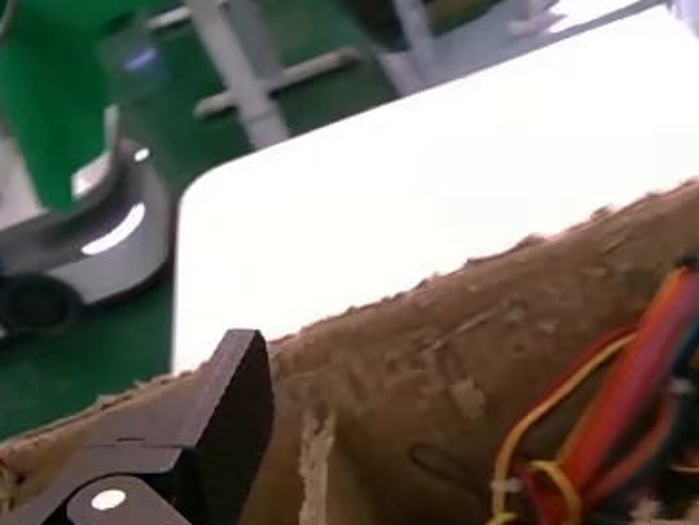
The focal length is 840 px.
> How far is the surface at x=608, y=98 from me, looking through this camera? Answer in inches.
34 inches.
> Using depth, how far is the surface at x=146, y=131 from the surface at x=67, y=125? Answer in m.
That's roughly 1.31 metres.
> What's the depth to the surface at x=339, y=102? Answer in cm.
The surface at x=339, y=102 sits about 241 centimetres away.
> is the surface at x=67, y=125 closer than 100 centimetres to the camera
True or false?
false
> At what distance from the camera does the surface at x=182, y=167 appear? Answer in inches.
Estimated at 98 inches.
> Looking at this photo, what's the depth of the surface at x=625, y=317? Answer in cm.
Maybe 29 centimetres.
